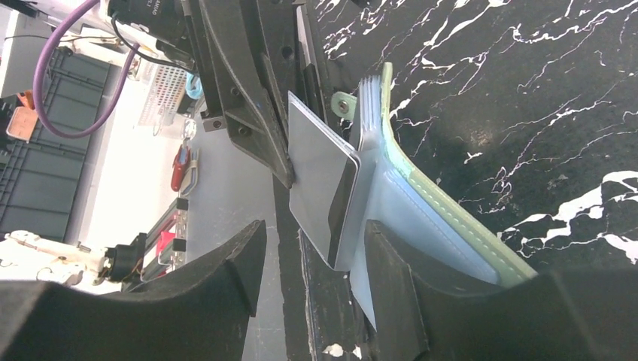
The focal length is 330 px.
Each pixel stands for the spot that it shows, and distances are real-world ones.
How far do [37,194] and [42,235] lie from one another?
249 mm

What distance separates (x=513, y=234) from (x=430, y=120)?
128mm

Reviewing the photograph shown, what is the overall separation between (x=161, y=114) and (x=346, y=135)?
2.651 ft

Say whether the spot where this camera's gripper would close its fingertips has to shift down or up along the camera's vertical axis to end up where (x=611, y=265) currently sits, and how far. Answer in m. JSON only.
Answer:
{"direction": "down", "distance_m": 0.030}

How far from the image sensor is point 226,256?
9.8cm

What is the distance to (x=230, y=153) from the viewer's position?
0.680 m

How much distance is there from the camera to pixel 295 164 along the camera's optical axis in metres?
0.187

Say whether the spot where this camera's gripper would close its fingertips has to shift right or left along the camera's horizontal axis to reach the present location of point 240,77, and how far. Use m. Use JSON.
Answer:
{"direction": "left", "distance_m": 0.039}

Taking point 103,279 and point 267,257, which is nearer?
point 267,257

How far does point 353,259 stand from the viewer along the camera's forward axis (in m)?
0.175

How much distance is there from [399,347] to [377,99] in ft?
0.348

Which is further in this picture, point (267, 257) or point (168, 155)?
point (168, 155)

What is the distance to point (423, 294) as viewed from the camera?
70mm

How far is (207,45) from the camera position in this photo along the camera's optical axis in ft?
0.677

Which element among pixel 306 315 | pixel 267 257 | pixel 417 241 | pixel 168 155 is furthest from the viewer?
pixel 168 155

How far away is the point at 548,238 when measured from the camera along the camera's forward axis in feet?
0.706

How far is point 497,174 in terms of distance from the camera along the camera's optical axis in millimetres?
250

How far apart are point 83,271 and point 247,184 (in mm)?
669

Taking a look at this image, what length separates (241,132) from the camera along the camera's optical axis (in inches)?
9.35

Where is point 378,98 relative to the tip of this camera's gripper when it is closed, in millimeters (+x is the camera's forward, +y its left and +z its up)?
(3, -36, 57)

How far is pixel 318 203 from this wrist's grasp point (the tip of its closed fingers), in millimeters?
25

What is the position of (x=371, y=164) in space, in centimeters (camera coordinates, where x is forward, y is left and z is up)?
(13.7, -2.2, 0.8)

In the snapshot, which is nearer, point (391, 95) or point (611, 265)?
point (611, 265)

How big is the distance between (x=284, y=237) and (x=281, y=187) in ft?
0.253

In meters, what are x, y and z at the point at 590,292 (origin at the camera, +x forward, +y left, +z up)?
(0.032, -0.027, -0.011)

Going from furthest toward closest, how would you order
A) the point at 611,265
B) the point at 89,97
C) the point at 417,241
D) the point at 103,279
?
1. the point at 89,97
2. the point at 103,279
3. the point at 611,265
4. the point at 417,241

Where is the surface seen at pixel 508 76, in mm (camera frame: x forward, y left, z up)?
(261, -152, 87)
